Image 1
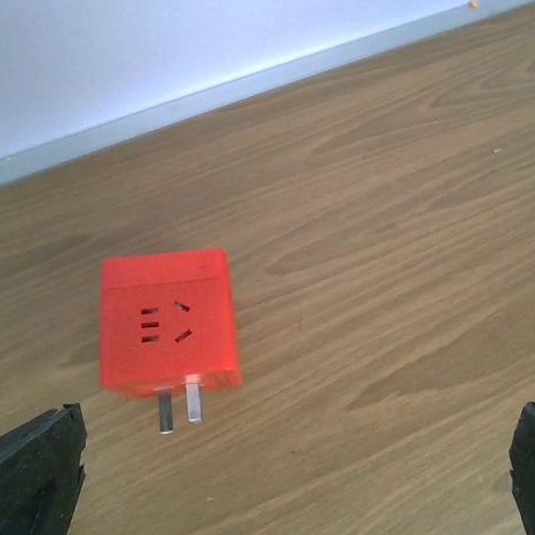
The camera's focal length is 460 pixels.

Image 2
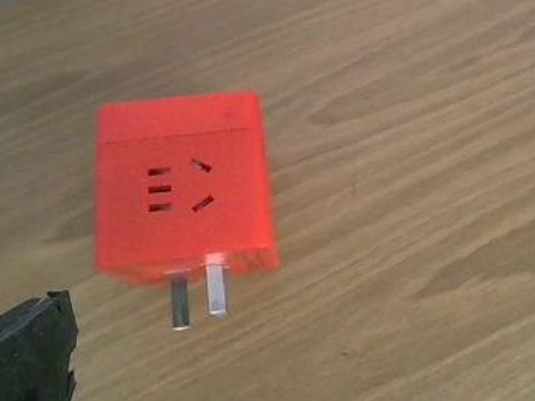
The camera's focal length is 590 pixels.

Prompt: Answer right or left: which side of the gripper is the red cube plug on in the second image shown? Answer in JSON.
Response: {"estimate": "left"}

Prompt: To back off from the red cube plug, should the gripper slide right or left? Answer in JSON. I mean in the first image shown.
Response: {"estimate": "right"}

